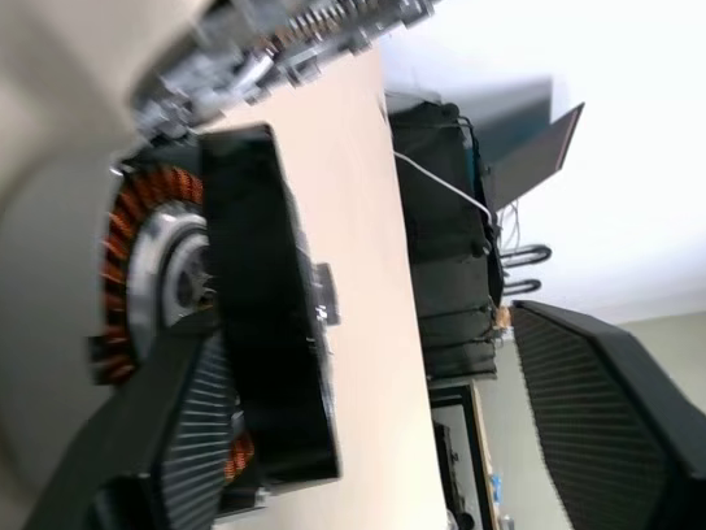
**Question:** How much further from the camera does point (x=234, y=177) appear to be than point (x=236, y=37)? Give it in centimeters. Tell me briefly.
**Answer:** Estimated 2.2 centimeters.

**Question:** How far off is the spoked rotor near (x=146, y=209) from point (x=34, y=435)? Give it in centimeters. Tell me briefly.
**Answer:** Looks like 4.8 centimeters.

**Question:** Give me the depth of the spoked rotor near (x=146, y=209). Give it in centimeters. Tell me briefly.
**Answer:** Roughly 10.6 centimeters.

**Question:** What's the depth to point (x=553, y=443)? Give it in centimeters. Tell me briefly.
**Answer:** 8.9 centimeters, roughly.

